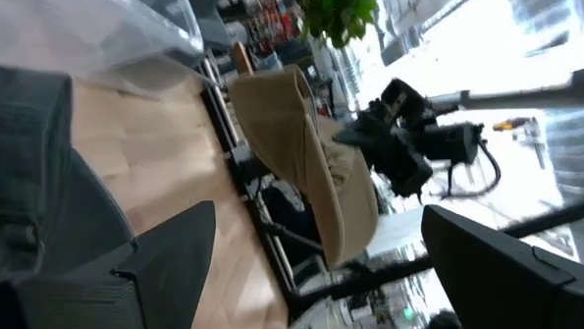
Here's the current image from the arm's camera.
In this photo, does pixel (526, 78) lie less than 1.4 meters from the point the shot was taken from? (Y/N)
N
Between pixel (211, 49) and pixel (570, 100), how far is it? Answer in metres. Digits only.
3.32
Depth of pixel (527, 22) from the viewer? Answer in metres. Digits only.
2.96
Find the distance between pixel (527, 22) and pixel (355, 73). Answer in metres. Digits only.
2.07
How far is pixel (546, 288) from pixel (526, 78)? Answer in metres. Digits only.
4.02
